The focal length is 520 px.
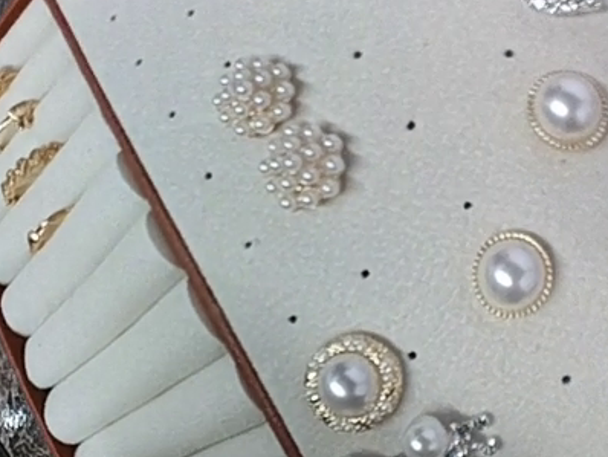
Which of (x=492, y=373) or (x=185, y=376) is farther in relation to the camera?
(x=185, y=376)

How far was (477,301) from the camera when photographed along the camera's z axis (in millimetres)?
78

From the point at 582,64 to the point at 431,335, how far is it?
5.0cm

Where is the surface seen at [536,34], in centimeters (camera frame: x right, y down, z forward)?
(3.9, -3.2, 7.7)

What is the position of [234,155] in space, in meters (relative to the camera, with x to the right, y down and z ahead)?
(-0.013, -0.014, 0.100)

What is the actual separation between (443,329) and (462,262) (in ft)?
0.04

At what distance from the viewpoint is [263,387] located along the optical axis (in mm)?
93

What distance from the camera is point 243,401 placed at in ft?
0.31

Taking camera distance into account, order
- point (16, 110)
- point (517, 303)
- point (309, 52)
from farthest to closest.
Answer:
point (16, 110) → point (309, 52) → point (517, 303)

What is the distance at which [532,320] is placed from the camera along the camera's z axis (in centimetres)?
7.4

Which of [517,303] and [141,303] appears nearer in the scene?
[517,303]

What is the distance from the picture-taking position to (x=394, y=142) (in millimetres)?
87

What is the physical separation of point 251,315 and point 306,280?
1.3 centimetres

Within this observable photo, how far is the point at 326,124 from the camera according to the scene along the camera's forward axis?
0.09 meters

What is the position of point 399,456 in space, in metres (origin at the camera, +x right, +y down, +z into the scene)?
(0.017, 0.037, 0.080)

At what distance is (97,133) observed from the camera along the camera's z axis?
0.12 m

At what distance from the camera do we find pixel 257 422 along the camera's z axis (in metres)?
0.09

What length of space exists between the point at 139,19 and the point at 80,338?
3.05 inches

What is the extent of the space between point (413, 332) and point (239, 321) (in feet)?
0.11

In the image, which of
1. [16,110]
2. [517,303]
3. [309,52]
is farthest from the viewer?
[16,110]

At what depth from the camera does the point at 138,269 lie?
4.18 inches

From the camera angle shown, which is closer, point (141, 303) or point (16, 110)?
point (141, 303)

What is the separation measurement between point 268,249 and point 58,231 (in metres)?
0.06
